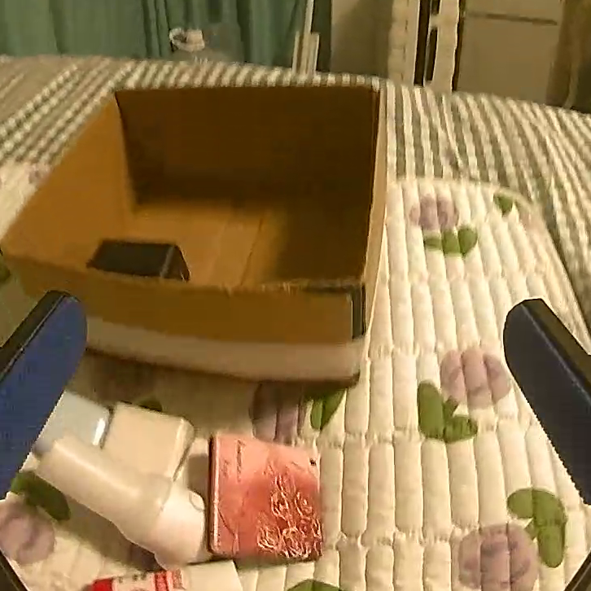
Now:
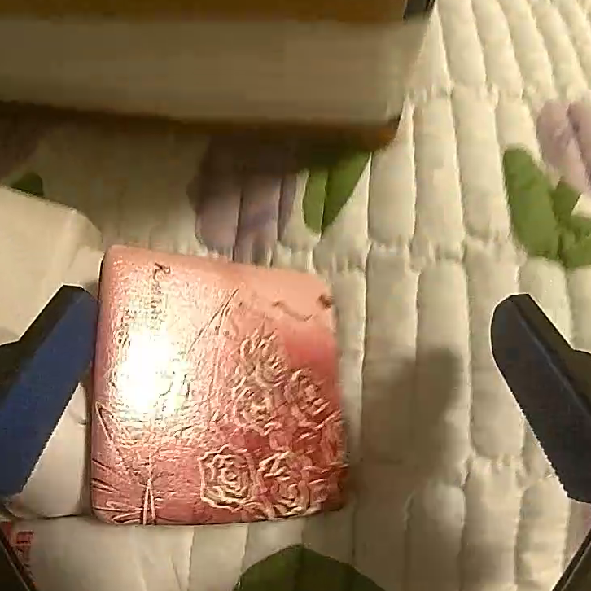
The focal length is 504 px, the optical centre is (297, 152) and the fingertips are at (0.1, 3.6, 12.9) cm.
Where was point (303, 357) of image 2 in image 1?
[304, 486]
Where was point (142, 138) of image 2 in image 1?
[218, 381]
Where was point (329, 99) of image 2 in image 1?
[319, 370]
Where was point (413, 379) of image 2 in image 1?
[366, 497]
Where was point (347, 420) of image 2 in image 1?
[325, 516]
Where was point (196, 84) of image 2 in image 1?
[254, 364]
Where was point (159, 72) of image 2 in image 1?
[227, 359]
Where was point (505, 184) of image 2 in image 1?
[417, 402]
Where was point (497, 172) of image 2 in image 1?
[414, 396]
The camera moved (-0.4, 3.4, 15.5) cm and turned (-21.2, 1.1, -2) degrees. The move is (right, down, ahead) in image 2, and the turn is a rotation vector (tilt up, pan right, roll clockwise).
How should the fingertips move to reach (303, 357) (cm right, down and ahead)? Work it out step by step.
Same point in image 1: (304, 486)
Lens distortion: too large to triangulate
Estimated depth ≈ 11.7 cm
Right of the camera ≈ 0.2 cm
Down from the camera ≈ 5.1 cm
Offset = (right, down, depth) - fingertips = (0.2, 5.1, 11.7) - (0.1, 3.6, 12.9) = (0.1, 1.5, -1.2) cm
Between the fingers? maybe
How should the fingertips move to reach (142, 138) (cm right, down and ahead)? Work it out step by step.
Same point in image 1: (218, 381)
Lens distortion: too large to triangulate
Estimated depth ≈ 17.7 cm
Right of the camera ≈ -5.6 cm
Down from the camera ≈ -0.5 cm
Offset = (right, down, depth) - fingertips = (-5.6, -0.5, 17.7) - (0.1, 3.6, 12.9) = (-5.7, -4.1, 4.8) cm
Between the fingers? no
